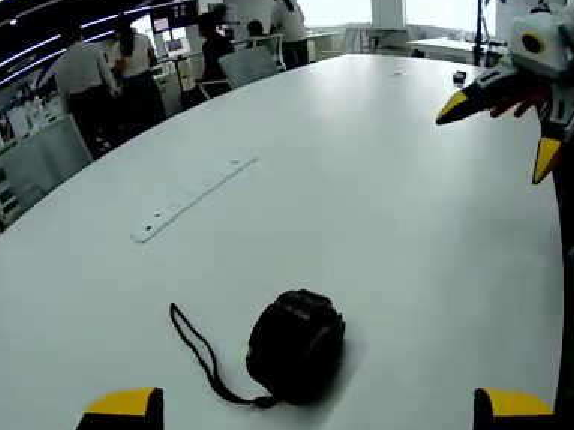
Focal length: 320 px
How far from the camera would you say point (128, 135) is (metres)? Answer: 2.435
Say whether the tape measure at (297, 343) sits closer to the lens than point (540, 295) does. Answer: yes
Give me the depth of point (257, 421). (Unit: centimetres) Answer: 22.9
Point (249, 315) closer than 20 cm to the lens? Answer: no
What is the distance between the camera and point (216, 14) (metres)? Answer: 3.805
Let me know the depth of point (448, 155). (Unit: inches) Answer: 22.3
